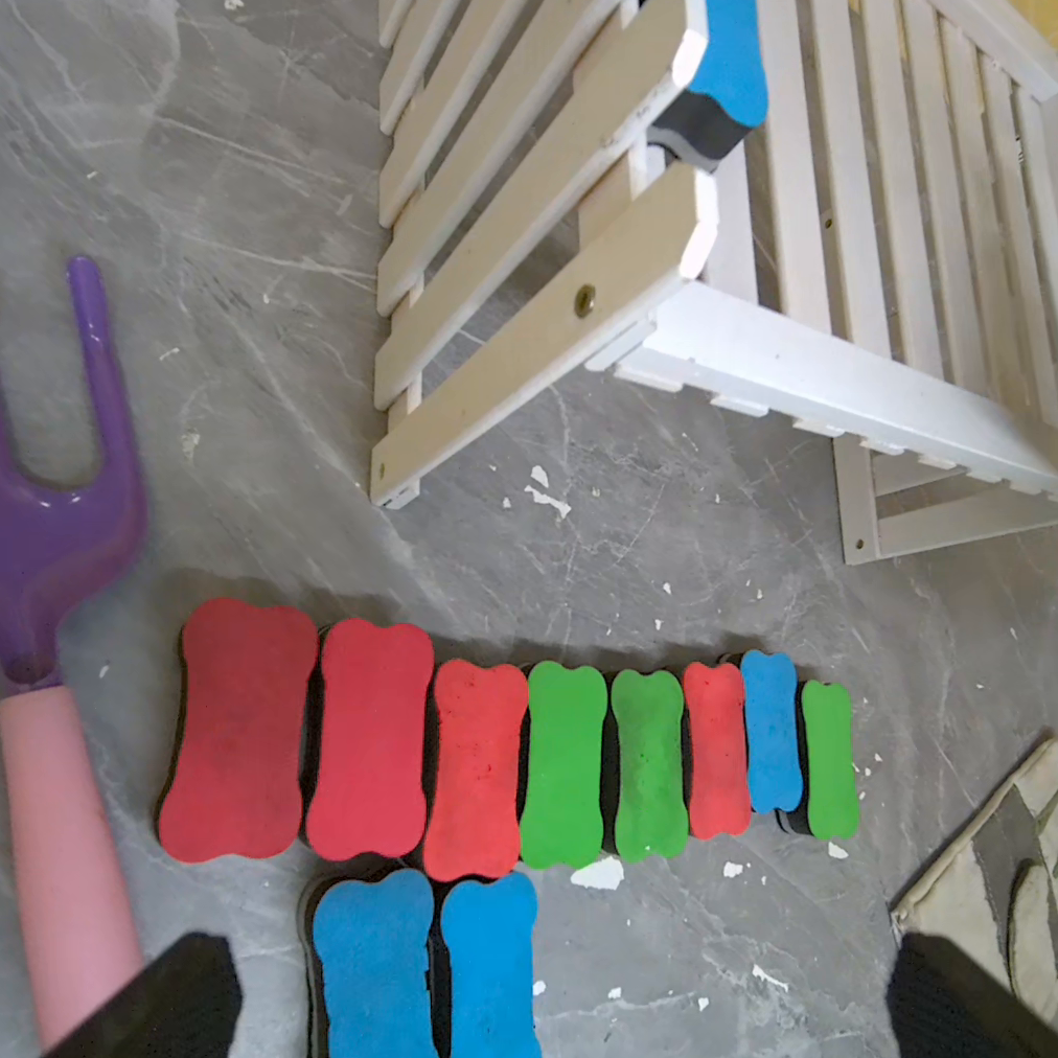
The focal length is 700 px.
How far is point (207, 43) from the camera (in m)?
0.256
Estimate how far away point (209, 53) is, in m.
0.256
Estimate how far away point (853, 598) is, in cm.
41.4
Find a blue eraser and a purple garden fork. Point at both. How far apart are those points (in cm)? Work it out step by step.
Blue eraser: at (488, 913), depth ~ 24.3 cm
Purple garden fork: at (0, 555), depth ~ 19.2 cm
Difference across the image ~ 17.4 cm
Depth difference = 24.3 - 19.2 = 5.1 cm
Distance = sqrt(difference across the image**2 + depth difference**2) = sqrt(17.4**2 + 5.1**2) = 18.1 cm
